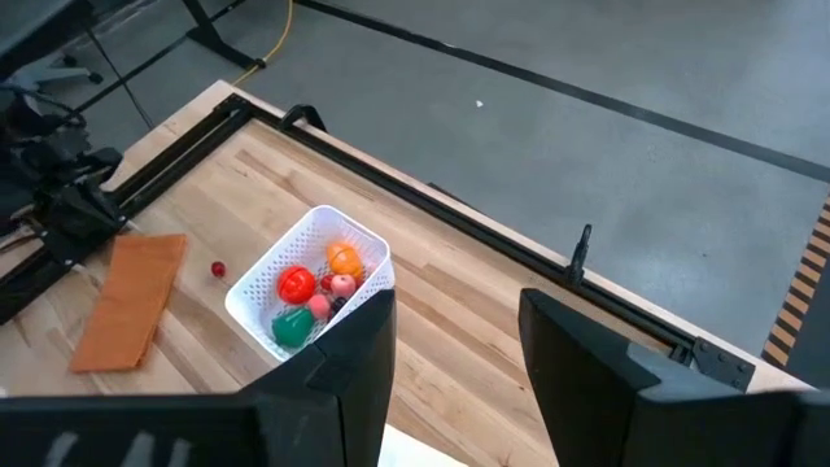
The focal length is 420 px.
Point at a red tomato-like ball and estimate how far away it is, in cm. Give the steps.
Pixel: (295, 284)
Edge pixels: (276, 285), (314, 285)
Span in pixels = 314 − 276 = 38 px
Real span ≈ 5.2 cm
Depth = focal length × real span ÷ span in pixels = 420 × 5.2 ÷ 38 = 57.5 cm
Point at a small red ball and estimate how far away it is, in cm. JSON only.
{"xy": [217, 267], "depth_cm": 66.5}
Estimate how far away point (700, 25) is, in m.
2.169
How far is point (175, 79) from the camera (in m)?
2.566
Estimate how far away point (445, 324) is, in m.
0.572
